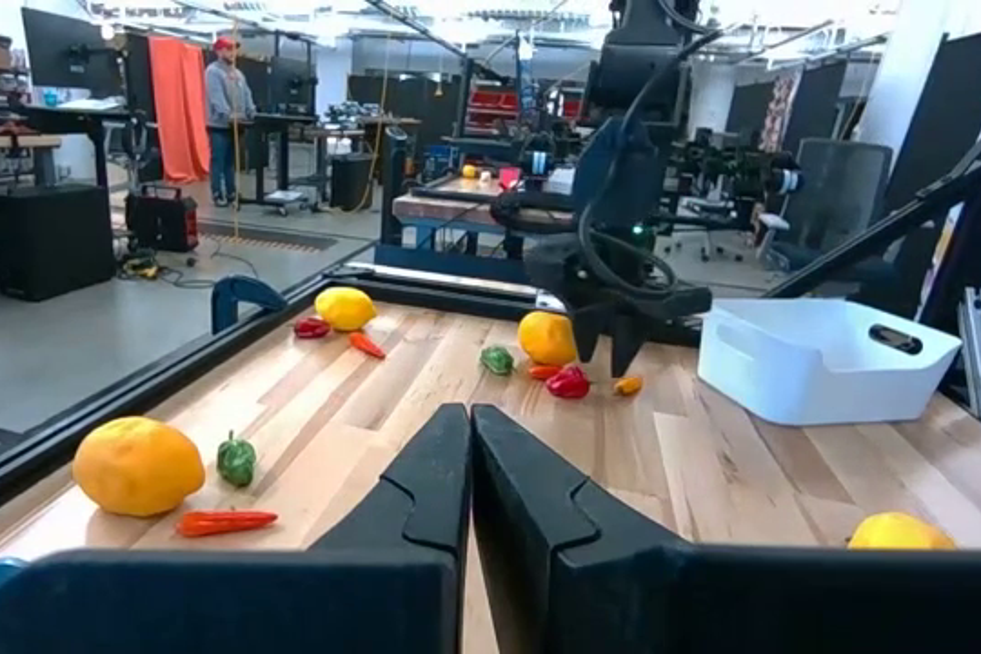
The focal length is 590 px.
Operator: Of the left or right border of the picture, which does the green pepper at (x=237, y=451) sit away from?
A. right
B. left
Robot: A
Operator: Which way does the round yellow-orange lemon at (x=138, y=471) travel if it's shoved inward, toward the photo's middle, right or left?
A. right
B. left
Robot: A
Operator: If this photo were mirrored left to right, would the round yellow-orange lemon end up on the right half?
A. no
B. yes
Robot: B
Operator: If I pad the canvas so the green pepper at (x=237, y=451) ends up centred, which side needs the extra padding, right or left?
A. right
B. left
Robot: B
